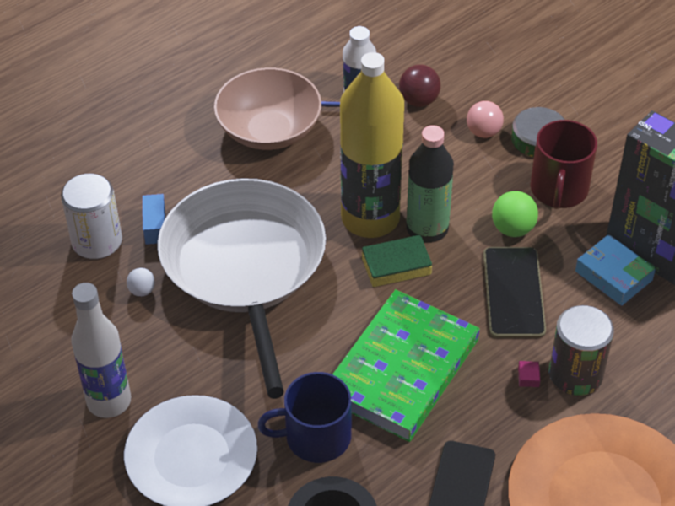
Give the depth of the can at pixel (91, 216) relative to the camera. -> Depth: 2.04 meters.
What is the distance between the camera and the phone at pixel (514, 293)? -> Somewhere near 2.05 meters.
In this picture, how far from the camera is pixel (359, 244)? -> It's 2.13 meters away.
